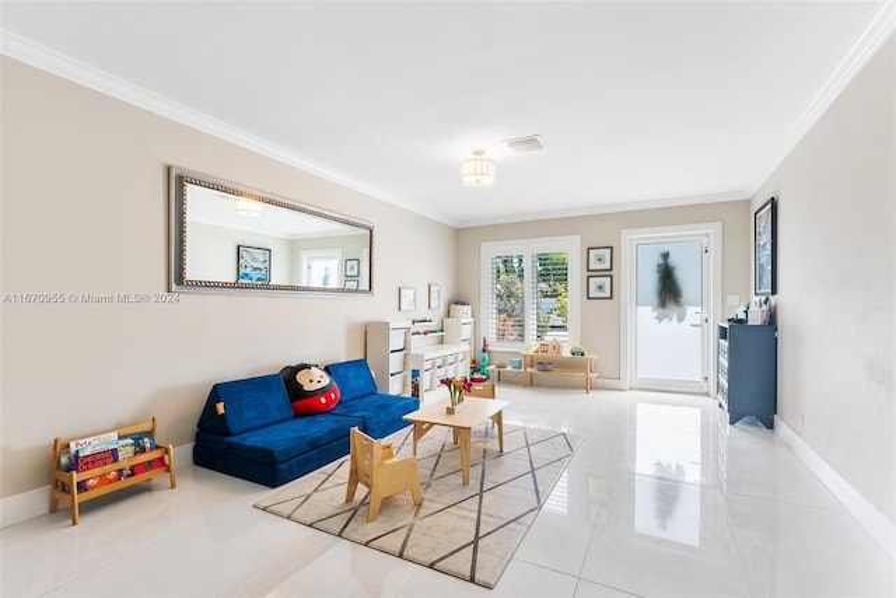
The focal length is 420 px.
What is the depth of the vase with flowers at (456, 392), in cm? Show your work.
Edges: (453, 376), (453, 412)
Actual size ≈ 29.0 cm
Apparent size = 412 - 376 = 36 px
Distance from the camera = focal length × actual size / apparent size = 420 × 29.0 / 36 = 338.3 cm
